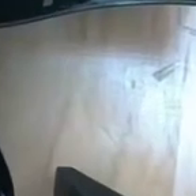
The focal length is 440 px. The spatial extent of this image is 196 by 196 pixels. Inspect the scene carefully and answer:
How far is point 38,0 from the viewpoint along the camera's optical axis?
3.88 inches

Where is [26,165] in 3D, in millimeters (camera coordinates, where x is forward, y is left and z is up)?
(113, 18, -17)

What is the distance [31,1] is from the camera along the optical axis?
0.098m

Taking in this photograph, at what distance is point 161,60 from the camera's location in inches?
4.73

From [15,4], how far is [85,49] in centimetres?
2.5

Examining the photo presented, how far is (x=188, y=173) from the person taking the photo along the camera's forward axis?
0.120 metres

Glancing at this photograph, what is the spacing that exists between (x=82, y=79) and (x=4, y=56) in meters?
0.021

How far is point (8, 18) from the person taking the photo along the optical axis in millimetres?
98

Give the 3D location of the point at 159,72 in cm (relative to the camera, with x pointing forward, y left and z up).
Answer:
(12.0, -1.4, 0.6)

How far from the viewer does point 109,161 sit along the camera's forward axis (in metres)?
0.117

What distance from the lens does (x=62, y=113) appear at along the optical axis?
0.377 ft

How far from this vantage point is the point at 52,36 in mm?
115

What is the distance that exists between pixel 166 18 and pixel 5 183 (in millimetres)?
58

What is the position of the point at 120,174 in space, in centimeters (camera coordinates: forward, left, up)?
(11.7, -0.5, -1.9)

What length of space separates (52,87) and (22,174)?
24mm

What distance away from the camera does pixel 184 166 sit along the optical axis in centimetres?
12.0
